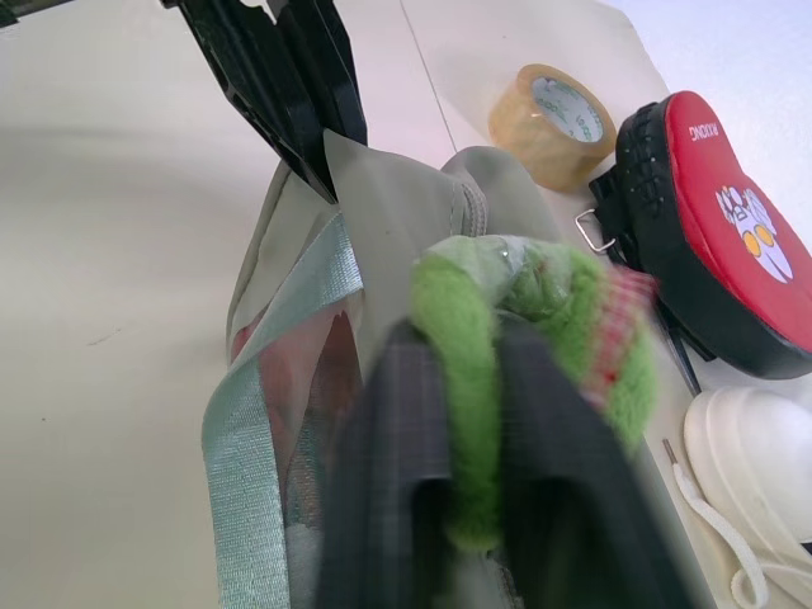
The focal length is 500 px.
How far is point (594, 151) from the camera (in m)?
0.416
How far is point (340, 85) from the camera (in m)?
0.139
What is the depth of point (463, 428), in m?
0.067
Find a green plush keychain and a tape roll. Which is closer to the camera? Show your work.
Green plush keychain: at (585, 305), depth ≈ 9.8 cm
Tape roll: at (548, 121), depth ≈ 39.8 cm
Comparison: 9.8 < 39.8
Closer to the camera: green plush keychain
